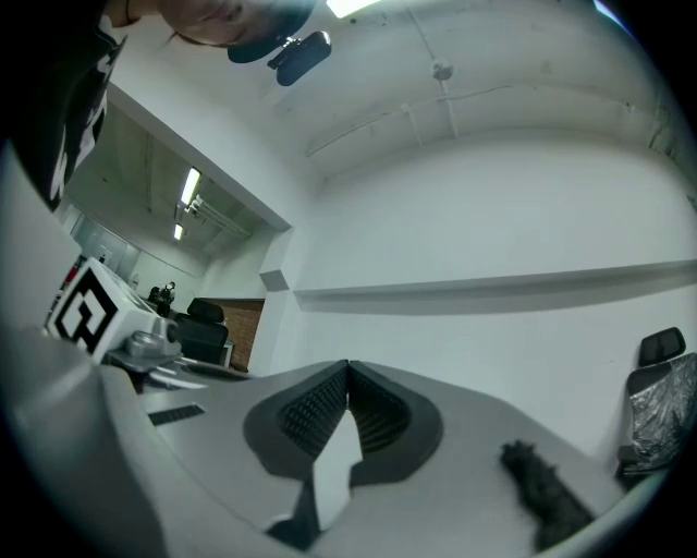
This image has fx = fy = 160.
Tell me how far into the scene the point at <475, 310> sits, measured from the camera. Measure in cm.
Roughly 81.5 cm from the viewpoint.

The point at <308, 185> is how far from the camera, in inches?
Around 75.9 in.

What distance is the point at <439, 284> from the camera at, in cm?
Somewhere near 90.1 cm.

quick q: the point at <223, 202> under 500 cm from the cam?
yes

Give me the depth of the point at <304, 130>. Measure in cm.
About 167.2 cm from the camera.

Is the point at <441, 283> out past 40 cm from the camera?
yes

